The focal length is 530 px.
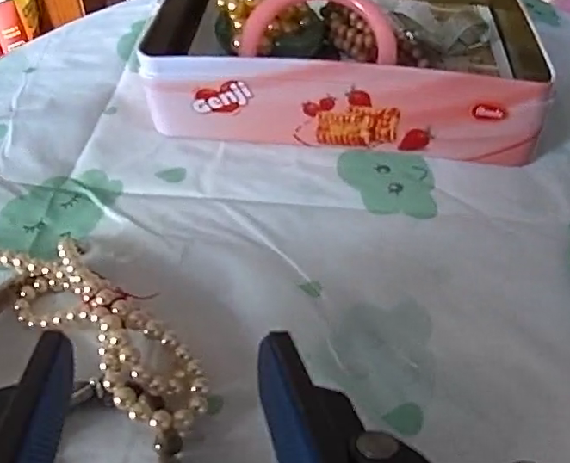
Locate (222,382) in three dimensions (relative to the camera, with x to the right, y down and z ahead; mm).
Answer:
(-19, 50, 169)

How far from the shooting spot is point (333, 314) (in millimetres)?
188

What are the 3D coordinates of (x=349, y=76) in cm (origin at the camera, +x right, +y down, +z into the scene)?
(2.9, -6.5, 21.9)

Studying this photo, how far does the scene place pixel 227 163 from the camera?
24.3 cm

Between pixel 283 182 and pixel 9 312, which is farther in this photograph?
pixel 283 182

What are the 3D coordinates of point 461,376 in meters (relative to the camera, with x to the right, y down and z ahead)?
(0.063, 0.049, 0.170)

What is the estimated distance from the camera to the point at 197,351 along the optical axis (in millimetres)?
176

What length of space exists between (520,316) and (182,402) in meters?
0.127

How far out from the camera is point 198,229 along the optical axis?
0.214 metres

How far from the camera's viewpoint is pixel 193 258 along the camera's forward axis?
0.204m

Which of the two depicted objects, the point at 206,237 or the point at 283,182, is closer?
the point at 206,237

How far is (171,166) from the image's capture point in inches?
9.48

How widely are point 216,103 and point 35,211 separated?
9.7 cm

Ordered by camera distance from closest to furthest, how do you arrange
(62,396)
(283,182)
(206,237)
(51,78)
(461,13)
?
(62,396) → (206,237) → (283,182) → (51,78) → (461,13)

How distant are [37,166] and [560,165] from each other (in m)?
0.264

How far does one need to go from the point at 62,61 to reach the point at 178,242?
0.170 metres

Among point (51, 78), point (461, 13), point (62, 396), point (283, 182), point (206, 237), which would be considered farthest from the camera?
point (461, 13)

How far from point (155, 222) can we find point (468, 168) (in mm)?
147

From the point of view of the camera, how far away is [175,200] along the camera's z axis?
225mm

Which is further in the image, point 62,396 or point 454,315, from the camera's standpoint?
point 454,315

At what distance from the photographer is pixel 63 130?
10.12 inches

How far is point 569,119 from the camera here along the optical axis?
0.263 metres

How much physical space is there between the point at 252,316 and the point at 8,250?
11.1 cm
